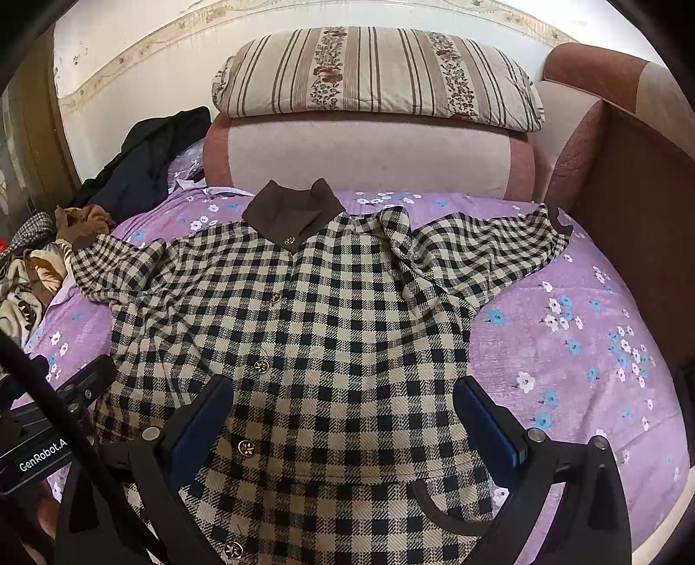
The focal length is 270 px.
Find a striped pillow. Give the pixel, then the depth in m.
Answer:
(378,73), 0.383 m

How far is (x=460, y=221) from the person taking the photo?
35.1 centimetres

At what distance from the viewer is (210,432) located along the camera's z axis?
3.24 inches

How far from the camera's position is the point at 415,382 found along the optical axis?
0.21 m

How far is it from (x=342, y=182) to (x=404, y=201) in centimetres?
14.0

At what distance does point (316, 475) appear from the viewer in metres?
0.17

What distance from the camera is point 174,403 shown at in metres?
0.20

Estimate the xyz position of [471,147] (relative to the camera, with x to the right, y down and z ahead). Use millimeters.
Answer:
(271, -320, 451)

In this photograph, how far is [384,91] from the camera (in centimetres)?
39.2

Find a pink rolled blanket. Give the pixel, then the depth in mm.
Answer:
(369, 157), 483 mm

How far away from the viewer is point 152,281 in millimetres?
324

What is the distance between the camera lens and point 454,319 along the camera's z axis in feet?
0.83

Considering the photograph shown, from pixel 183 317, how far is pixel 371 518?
275mm

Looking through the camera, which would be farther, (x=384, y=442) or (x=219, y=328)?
(x=219, y=328)

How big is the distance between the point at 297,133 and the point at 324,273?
0.34 meters

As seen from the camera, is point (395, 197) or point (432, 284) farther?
point (395, 197)

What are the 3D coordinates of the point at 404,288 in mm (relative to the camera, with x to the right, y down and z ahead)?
(70, -13, 300)

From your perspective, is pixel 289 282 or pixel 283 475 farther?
pixel 289 282

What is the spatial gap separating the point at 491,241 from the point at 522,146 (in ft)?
1.16
